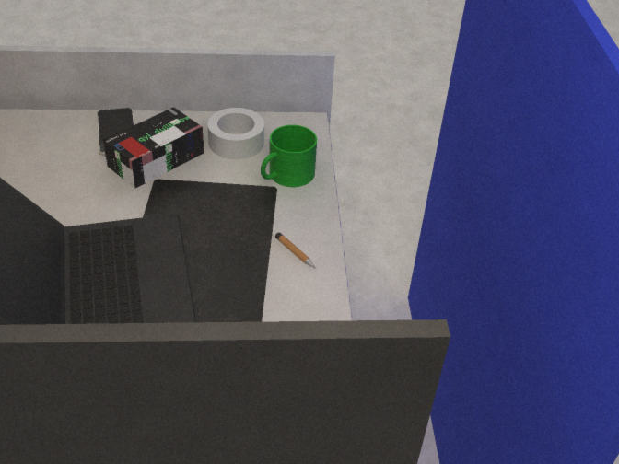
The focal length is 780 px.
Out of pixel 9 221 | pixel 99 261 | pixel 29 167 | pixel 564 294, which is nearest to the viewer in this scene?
pixel 564 294

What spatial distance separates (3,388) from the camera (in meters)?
0.70

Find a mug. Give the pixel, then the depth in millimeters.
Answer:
(291, 163), 1499 millimeters

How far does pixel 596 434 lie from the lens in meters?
0.97

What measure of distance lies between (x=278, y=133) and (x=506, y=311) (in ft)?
1.84

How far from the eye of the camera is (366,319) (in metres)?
2.12

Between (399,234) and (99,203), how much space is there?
1120 mm

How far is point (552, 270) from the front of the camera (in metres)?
1.12

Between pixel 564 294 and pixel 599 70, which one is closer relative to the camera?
pixel 599 70

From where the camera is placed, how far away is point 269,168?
155.8 cm

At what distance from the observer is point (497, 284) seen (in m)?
1.37

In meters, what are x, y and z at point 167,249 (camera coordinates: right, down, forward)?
(-0.249, 0.030, 1.377)

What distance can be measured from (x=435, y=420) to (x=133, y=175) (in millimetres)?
916

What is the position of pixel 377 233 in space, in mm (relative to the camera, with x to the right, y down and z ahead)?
(206, 4, 2375)

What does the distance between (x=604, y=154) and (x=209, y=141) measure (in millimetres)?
874

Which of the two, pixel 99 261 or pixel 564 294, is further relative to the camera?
pixel 99 261

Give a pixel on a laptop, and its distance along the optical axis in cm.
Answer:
(72, 265), 133.6 cm

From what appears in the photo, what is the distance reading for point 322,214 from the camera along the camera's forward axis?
1.48 metres

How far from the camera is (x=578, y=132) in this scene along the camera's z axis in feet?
3.37

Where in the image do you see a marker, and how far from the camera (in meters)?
(294, 249), 1.394 meters
